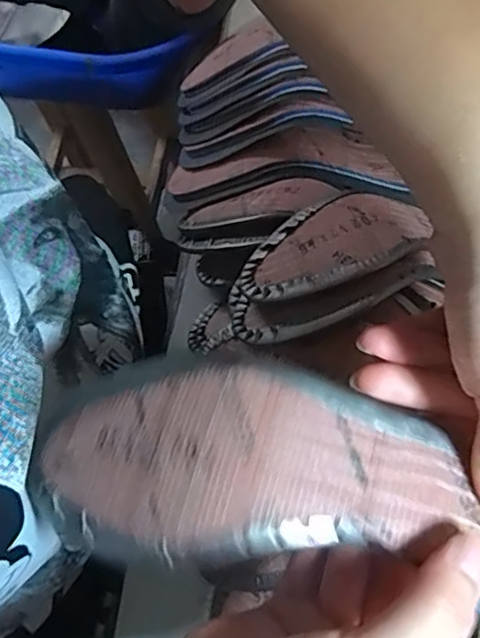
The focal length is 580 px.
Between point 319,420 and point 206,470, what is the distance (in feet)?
0.15

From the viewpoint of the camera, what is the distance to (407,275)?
33.8 cm

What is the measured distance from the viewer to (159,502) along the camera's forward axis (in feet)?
0.68

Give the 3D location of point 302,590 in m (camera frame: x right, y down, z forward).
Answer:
(0.024, 0.104, 0.222)

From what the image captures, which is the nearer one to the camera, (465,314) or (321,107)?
(465,314)

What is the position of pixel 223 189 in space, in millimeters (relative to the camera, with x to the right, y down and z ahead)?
(-13, -101, 448)

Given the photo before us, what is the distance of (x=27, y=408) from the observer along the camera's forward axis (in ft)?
0.79

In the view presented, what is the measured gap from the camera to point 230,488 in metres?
0.20

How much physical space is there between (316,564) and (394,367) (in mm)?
83

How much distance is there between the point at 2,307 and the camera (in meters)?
0.23

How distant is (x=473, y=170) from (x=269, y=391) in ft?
0.33

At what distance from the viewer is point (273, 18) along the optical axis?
23.4cm

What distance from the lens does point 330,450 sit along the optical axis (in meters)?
0.21

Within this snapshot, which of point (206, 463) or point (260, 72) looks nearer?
point (206, 463)

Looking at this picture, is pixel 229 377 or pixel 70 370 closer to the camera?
pixel 229 377

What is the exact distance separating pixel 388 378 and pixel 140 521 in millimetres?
105

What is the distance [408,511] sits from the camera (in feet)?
0.67

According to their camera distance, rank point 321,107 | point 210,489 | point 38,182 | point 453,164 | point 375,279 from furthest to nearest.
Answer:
point 321,107 → point 375,279 → point 38,182 → point 210,489 → point 453,164

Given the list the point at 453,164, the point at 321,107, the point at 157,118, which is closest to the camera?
the point at 453,164

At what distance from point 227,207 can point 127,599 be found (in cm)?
28.0

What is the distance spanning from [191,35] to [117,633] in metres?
0.51

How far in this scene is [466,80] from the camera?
0.17m

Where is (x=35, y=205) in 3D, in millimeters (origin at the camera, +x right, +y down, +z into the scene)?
(-98, -55, 281)
